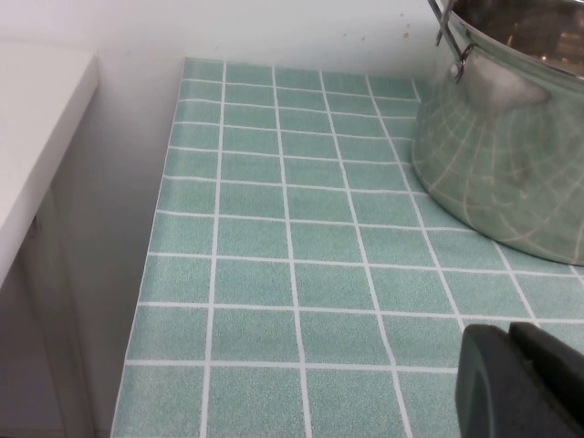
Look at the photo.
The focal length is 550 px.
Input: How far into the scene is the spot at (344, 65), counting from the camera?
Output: 580 millimeters
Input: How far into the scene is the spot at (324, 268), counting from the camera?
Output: 353 millimeters
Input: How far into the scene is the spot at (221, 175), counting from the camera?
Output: 418 millimeters
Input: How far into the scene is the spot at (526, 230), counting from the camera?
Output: 372 millimeters
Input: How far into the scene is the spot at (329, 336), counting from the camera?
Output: 311 millimeters
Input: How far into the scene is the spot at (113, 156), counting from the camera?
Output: 612 millimeters
